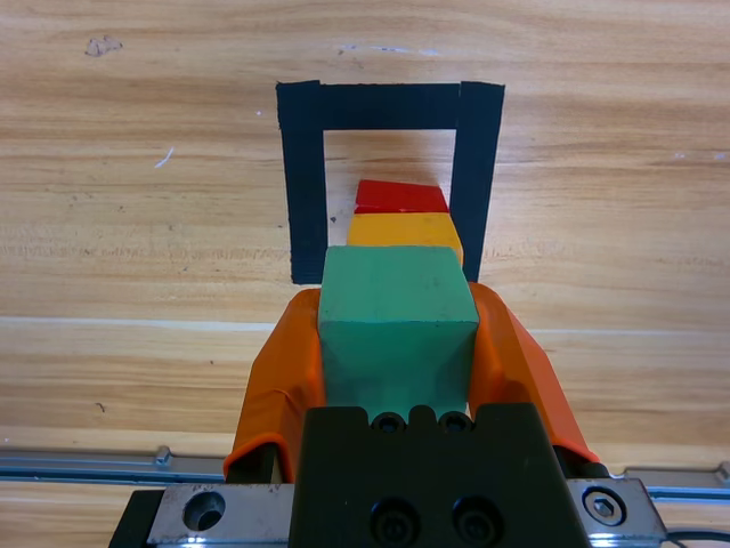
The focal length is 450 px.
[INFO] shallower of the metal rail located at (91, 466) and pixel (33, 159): Pixel (33, 159)
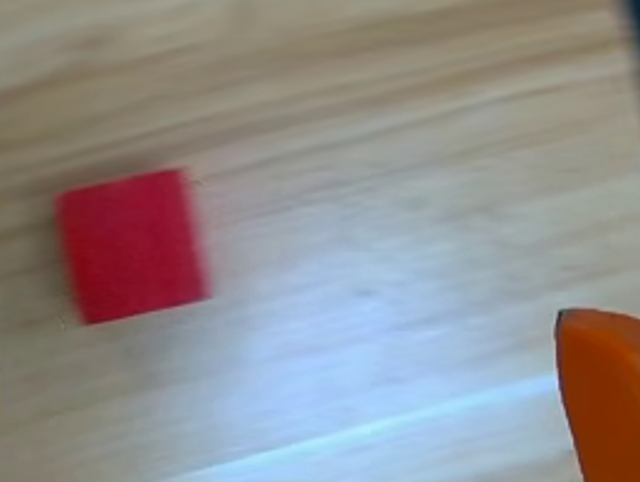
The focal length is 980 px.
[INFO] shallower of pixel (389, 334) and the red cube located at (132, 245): The red cube located at (132, 245)
